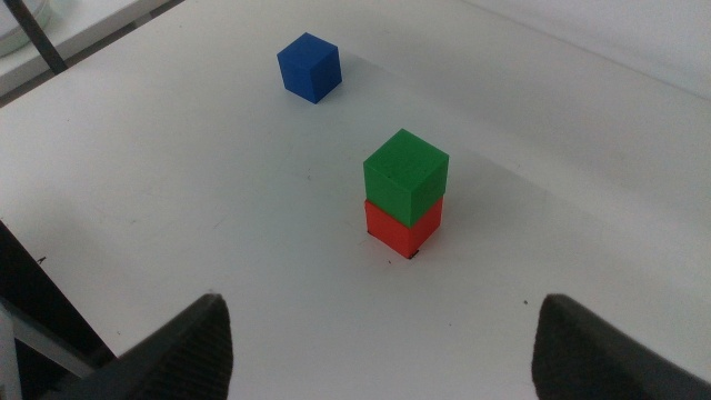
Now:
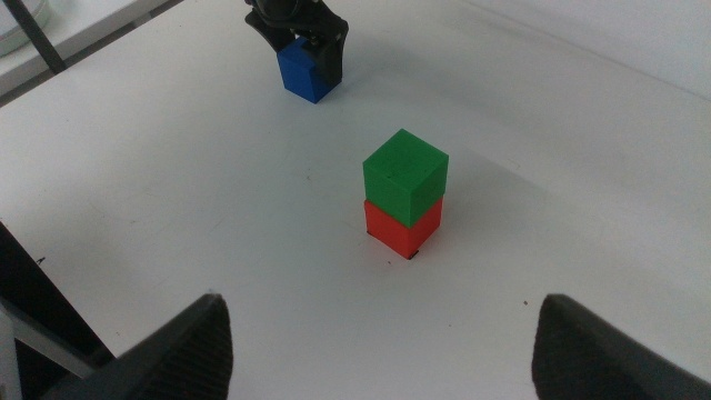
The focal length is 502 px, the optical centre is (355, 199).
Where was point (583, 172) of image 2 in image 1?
[583, 172]
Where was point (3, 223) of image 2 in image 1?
[4, 223]
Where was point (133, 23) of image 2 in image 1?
[134, 24]
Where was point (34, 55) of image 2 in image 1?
[35, 55]
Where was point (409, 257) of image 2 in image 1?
[409, 256]
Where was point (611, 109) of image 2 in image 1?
[611, 109]
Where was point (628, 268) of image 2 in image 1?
[628, 268]
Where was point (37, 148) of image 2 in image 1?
[37, 148]
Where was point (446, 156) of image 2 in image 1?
[446, 155]
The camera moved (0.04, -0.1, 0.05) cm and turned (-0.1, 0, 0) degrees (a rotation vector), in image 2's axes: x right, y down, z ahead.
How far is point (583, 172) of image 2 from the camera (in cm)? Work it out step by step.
Match in image 1: (583, 172)
Lens distortion: small
Corrected for the turn = (583, 172) rotated by (0.1, 0, 0) degrees = (583, 171)
Parallax in y = 171 − 172 = -1 px, too small to triangulate
Depth by eye ≈ 51.0 cm
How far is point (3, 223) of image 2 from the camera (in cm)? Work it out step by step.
Match in image 1: (4, 223)
Lens distortion: small
Corrected for the turn = (4, 223) rotated by (0.1, 0, 0) degrees = (4, 222)
Parallax in x = 4 − 3 = 1 px, too small to triangulate
Depth by eye ≈ 53.1 cm
